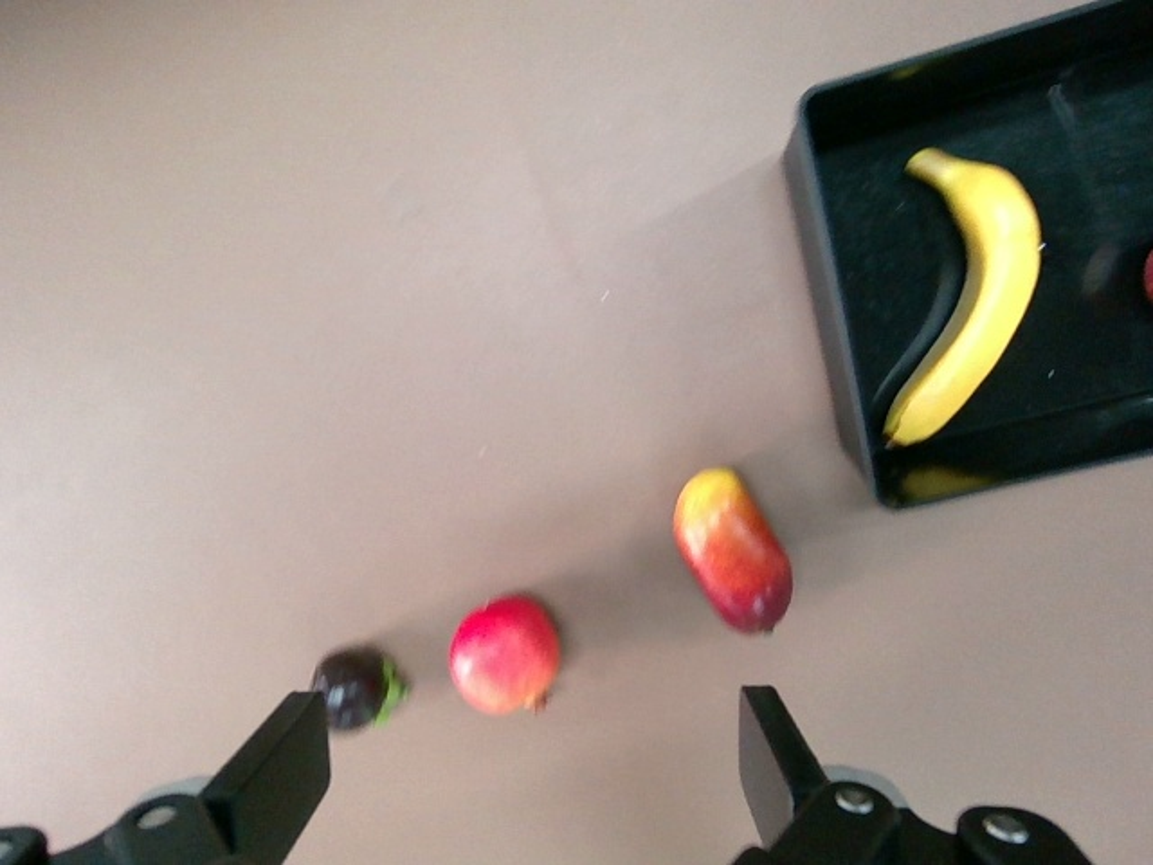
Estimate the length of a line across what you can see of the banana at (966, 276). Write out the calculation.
Physical size ≈ 16.0 cm
Edge pixels: (955, 414), (977, 162)
Apparent size = √((977 − 955)² + (414 − 162)²) = 253 px
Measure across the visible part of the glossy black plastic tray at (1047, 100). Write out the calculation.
Physical size ≈ 24.2 cm
Edge pixels: (960, 45), (1047, 472)
Apparent size = √((1047 − 960)² + (472 − 45)²) = 436 px
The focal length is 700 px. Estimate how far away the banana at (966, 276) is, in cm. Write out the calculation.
Depth = focal length × physical size / apparent size = 700 × 16.0 / 253 = 44.3 cm
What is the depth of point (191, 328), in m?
0.52
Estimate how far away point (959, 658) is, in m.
0.52
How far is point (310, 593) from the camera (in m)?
0.56
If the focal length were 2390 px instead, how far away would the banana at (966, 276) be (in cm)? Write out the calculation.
Depth = focal length × physical size / apparent size = 2390 × 16.0 / 253 = 151.1 cm
